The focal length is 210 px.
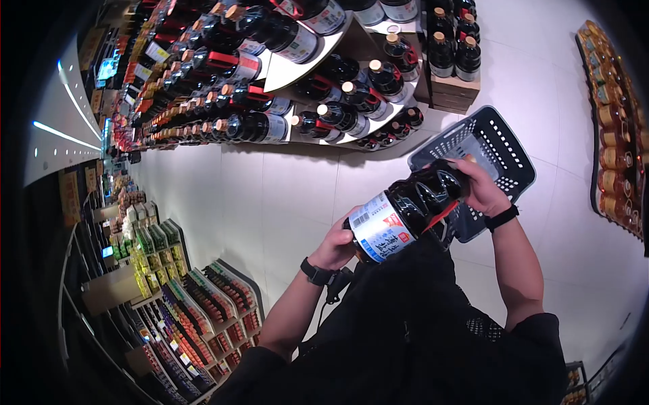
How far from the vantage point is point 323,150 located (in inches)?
61.45

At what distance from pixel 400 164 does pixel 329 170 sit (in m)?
0.542

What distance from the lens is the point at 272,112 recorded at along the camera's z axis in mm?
630

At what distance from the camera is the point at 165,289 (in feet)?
5.997

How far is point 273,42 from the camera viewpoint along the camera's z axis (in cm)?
34.2

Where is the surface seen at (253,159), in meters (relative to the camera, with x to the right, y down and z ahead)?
(-0.907, -0.521, 1.979)

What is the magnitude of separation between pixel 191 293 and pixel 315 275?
2512 millimetres

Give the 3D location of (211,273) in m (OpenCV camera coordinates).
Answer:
(-1.798, 0.880, 2.388)

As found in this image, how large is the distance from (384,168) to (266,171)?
1.114 meters

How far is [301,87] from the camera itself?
22.79 inches

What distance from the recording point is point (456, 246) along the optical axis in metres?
1.415

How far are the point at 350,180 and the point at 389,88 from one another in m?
0.956

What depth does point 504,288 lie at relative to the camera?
0.302m

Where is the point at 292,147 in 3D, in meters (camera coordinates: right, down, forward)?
(-0.418, -0.526, 1.692)

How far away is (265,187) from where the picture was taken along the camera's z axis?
1920 millimetres

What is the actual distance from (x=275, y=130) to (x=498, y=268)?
28.68 inches

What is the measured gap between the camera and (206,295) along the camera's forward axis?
76.21 inches

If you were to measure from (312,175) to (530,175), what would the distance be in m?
1.483
